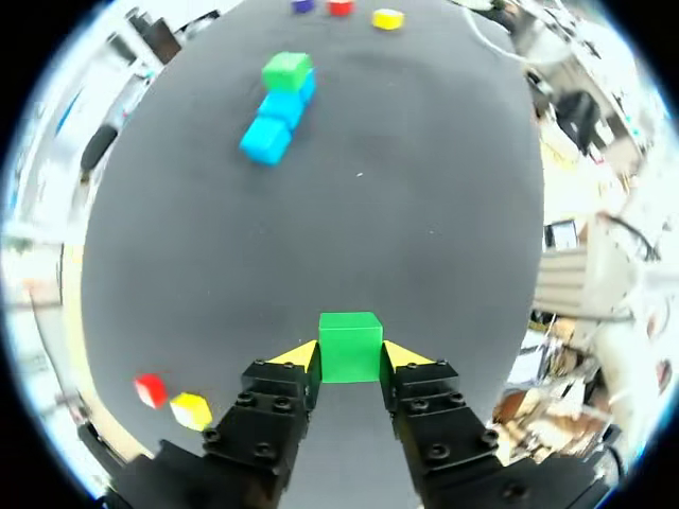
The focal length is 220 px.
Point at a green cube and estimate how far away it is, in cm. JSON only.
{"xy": [350, 336], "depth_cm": 10.7}
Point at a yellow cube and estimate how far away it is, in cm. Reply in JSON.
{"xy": [192, 413], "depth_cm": 14.4}
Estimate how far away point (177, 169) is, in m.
0.18
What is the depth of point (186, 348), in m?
0.18
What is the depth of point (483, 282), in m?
0.18
